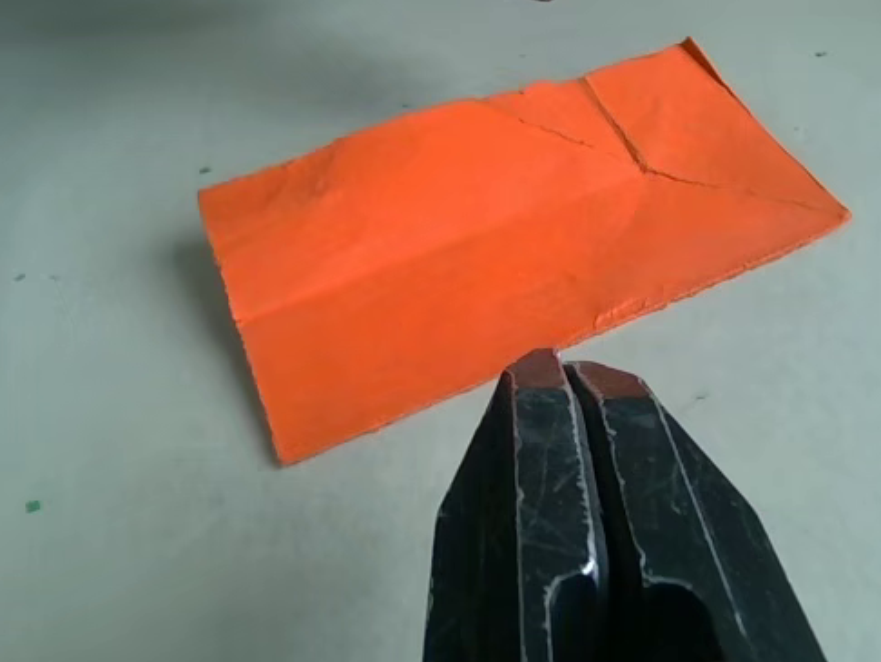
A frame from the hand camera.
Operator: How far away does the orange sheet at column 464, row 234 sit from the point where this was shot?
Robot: approximately 6.8 in
